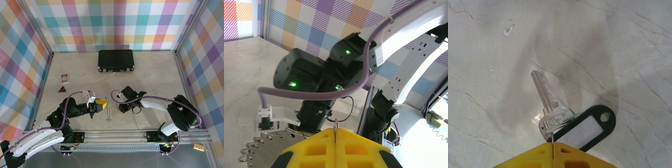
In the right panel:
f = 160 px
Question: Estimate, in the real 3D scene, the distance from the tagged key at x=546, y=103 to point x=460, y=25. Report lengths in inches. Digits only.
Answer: 4.1

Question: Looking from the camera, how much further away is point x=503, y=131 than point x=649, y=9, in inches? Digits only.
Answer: 1.7

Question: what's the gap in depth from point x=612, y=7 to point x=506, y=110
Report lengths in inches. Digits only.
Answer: 1.3

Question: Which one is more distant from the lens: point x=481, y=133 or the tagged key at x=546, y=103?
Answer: point x=481, y=133

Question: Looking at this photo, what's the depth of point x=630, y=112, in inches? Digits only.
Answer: 4.0

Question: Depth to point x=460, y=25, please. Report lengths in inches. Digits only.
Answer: 5.5

